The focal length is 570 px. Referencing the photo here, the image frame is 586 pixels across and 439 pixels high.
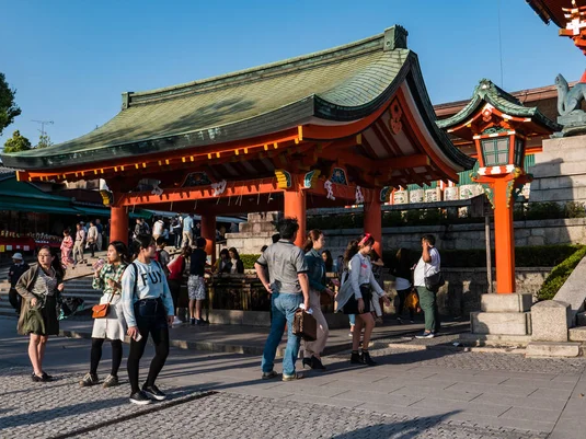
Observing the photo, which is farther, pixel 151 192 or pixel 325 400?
pixel 151 192

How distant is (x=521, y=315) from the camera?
8.98 m

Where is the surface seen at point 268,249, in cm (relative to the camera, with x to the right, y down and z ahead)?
(-31, 37, 718)

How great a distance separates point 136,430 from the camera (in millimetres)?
4940

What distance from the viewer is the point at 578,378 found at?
21.7 ft

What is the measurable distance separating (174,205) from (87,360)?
6672mm

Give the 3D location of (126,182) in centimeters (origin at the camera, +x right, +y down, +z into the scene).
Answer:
(-403, -90, 1376)

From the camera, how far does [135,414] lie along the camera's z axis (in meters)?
5.45

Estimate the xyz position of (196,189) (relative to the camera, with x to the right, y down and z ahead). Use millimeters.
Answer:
(-2130, -654, 12536)

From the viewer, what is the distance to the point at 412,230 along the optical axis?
1625 cm

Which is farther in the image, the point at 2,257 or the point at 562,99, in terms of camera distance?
the point at 2,257

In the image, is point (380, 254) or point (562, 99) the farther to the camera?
point (562, 99)

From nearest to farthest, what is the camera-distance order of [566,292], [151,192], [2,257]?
[566,292] → [151,192] → [2,257]

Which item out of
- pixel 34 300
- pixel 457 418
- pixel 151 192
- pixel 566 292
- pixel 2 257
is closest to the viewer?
pixel 457 418

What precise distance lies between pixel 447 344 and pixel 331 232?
8.63 meters

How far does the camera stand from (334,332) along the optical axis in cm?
1106

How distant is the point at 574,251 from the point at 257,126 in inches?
322

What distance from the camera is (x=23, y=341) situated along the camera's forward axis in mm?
11303

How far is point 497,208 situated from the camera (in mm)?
9838

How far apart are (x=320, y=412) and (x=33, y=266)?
4341 millimetres

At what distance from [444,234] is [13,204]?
65.0 feet

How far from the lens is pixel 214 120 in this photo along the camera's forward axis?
11842 mm

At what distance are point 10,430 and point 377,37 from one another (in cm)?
1077
